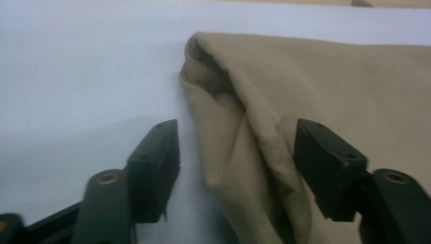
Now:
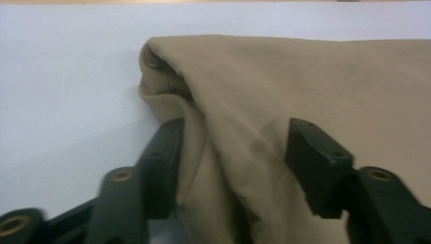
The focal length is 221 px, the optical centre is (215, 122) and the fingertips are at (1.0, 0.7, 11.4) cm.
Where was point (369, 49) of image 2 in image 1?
[386, 52]
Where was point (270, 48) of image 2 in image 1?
[300, 46]
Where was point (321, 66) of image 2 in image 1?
[343, 65]
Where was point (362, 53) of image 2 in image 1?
[379, 55]
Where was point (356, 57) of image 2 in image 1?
[374, 59]
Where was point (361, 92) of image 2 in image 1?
[377, 90]
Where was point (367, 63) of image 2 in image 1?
[384, 65]
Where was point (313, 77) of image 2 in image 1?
[336, 75]
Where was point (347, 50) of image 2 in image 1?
[366, 52]
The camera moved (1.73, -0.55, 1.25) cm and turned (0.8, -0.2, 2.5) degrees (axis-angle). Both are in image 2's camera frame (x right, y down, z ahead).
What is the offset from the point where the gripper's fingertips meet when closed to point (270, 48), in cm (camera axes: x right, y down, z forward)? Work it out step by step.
Match in image 1: (300, 46)
Lens distortion: small
Corrected for the turn = (300, 46) rotated by (-0.8, 0.2, -2.5) degrees = (297, 46)
Disparity in x = 297 - 270 = 27 px
Pixels from centre = 297 - 215 = 82 px
Depth = (focal length * move right - pixels from centre * move ahead) / disparity = (221 * 1.73 - 82 * 1.25) / 27 = (382.33 - 102.5) / 27 = 279.83 / 27 = 10.4 cm
Right of the camera = (x - centre x) * depth / focal length = (270 - 215) * 10.4 / 221 = 2.6 cm
Down from the camera = (y - centre y) * depth / focal length = (48 - 122) * 10.4 / 221 = -3.5 cm
From the fingertips = (right, down, depth) - fingertips = (2.6, -3.5, 10.4) - (1.0, 0.7, 11.4) = (1.6, -4.2, -1.0) cm
If I closed now, would that point be between the fingertips? no
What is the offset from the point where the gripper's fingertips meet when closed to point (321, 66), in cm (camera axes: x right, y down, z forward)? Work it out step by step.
Match in image 1: (343, 65)
Lens distortion: small
Corrected for the turn = (343, 65) rotated by (-0.8, 0.2, -2.5) degrees = (341, 63)
Disparity in x = 341 - 321 = 20 px
Pixels from centre = 341 - 215 = 126 px
Depth = (focal length * move right - pixels from centre * move ahead) / disparity = (221 * 1.73 - 126 * 1.25) / 20 = (382.33 - 157.5) / 20 = 224.83 / 20 = 11.2 cm
Right of the camera = (x - centre x) * depth / focal length = (321 - 215) * 11.2 / 221 = 5.4 cm
Down from the camera = (y - centre y) * depth / focal length = (66 - 122) * 11.2 / 221 = -2.8 cm
From the fingertips = (right, down, depth) - fingertips = (5.4, -2.8, 11.2) - (1.0, 0.7, 11.4) = (4.4, -3.5, -0.2) cm
If I closed now, would that point be between the fingertips? no
